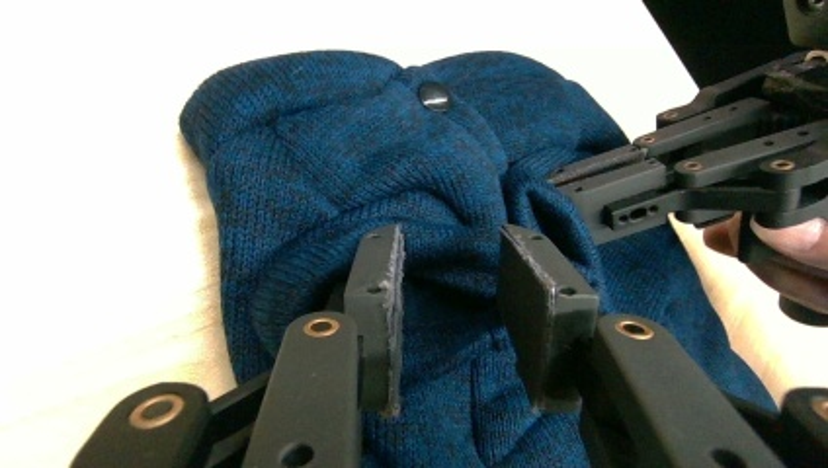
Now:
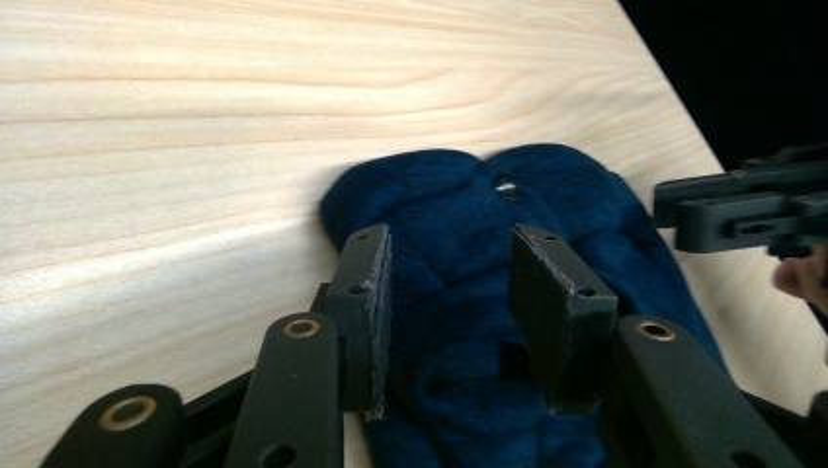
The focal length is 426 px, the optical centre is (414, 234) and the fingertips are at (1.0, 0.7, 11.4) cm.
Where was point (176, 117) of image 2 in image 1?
out of view
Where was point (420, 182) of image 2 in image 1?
[308, 85]
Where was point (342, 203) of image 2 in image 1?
[201, 113]
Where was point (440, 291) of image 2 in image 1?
[328, 220]
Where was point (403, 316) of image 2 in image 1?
[275, 250]
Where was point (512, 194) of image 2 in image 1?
[441, 106]
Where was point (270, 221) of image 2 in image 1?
[110, 136]
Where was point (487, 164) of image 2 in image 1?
[409, 70]
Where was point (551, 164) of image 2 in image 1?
[493, 73]
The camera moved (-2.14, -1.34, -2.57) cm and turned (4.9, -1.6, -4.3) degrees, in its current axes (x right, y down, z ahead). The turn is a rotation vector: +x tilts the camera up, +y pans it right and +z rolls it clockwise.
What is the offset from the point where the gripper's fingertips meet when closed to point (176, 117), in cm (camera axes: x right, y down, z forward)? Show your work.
Same point in image 1: out of view, so can't triangulate
Estimated depth ~ 13.2 cm
Right of the camera = (x - centre x) * depth / focal length = (176 - 414) * 13.2 / 426 = -7.4 cm
Down from the camera = (y - centre y) * depth / focal length = (117 - 234) * 13.2 / 426 = -3.6 cm
Offset = (right, down, depth) - fingertips = (-7.4, -3.6, 13.2) - (1.0, 0.7, 11.4) = (-8.4, -4.3, 1.8) cm
Would the fingertips close on that exact spot? no
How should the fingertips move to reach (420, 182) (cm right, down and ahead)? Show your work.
Same point in image 1: (308, 85)
Lens distortion: small
With the camera's turn undone = (308, 85) rotated by (-4.9, 1.6, 4.3) degrees = (333, 119)
Parallax in x = 333 - 420 = -87 px
Pixels from centre = 333 - 414 = -81 px
Depth = (focal length * move right - pixels from centre * move ahead) / parallax = (426 * (-2.14) - (-81) * (-2.57)) / (-87) = (-911.64 - 208.17) / (-87) = -1119.81 / (-87) = 12.9 cm
Right of the camera = (x - centre x) * depth / focal length = (420 - 414) * 12.9 / 426 = 0.2 cm
Down from the camera = (y - centre y) * depth / focal length = (182 - 234) * 12.9 / 426 = -1.6 cm
Offset = (right, down, depth) - fingertips = (0.2, -1.6, 12.9) - (1.0, 0.7, 11.4) = (-0.8, -2.3, 1.5) cm
Would the fingertips close on that exact spot? no
